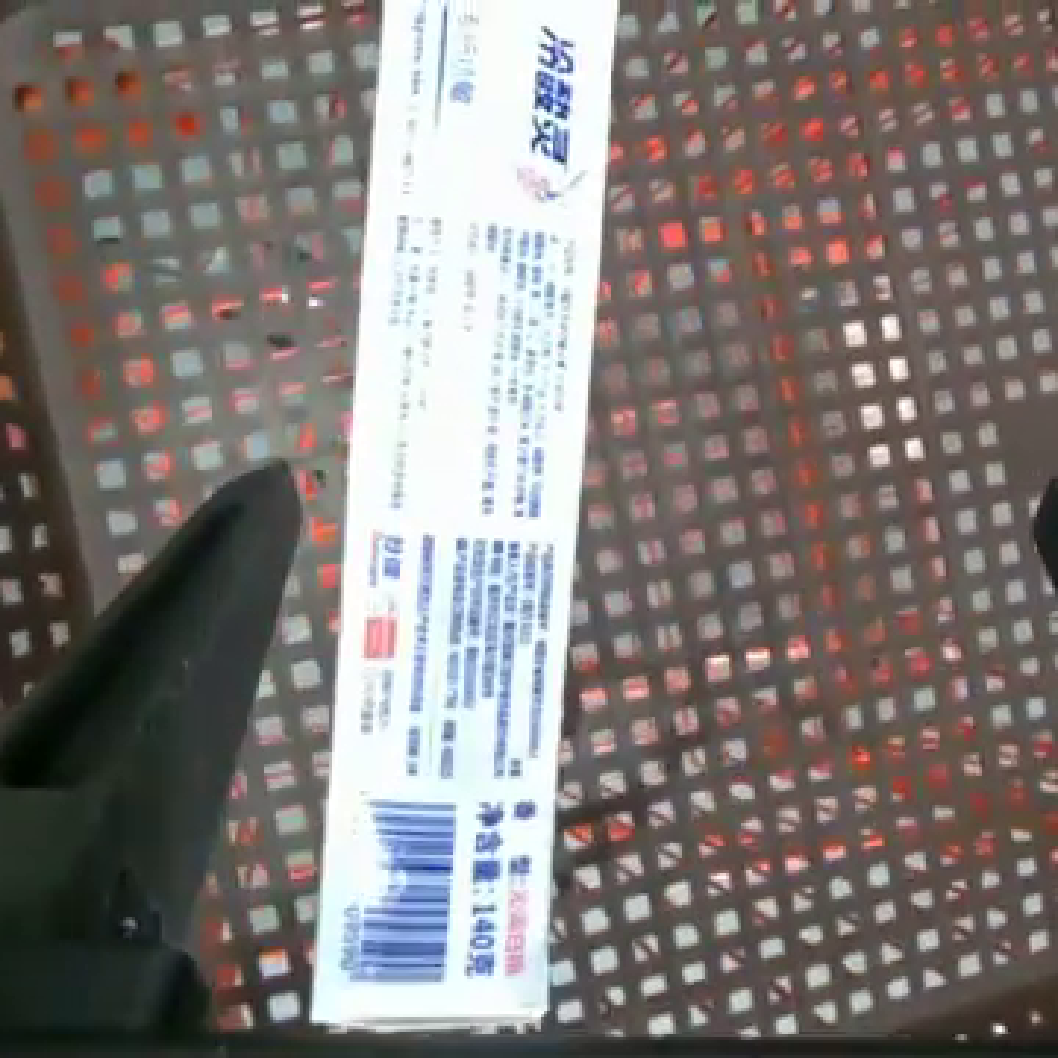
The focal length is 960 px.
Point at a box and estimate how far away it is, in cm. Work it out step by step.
Pixel: (459, 501)
Opposite edges: (347, 504), (576, 521)
Apparent size = √((576 − 347)² + (521 − 504)²) = 230 px
Real size ≈ 4.1 cm
Depth = focal length × real size ÷ apparent size = 960 × 4.1 ÷ 230 = 17.1 cm
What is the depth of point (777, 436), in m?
0.250
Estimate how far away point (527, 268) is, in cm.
17.6
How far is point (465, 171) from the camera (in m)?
0.176
